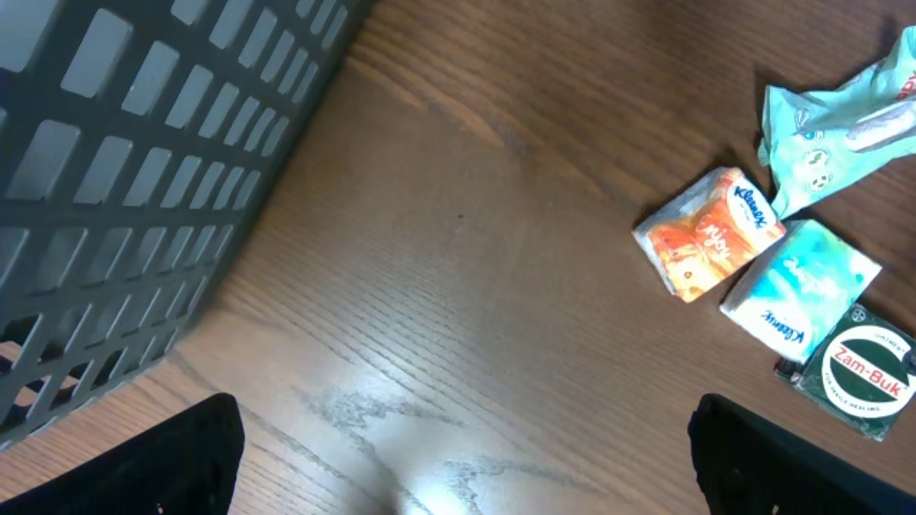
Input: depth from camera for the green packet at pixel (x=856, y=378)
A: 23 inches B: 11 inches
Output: B
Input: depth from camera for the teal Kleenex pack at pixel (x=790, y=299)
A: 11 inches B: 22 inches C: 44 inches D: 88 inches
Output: A
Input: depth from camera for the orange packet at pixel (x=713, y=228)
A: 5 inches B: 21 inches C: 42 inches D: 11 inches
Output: D
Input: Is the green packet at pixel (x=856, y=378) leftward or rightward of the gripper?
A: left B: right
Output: B
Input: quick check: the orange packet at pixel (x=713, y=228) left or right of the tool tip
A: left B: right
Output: B
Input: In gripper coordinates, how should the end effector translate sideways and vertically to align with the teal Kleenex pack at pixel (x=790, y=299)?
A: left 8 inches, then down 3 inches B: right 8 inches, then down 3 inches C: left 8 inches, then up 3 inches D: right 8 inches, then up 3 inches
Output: B
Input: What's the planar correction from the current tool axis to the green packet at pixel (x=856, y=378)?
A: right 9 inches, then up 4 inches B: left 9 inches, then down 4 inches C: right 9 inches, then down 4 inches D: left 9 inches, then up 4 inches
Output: C
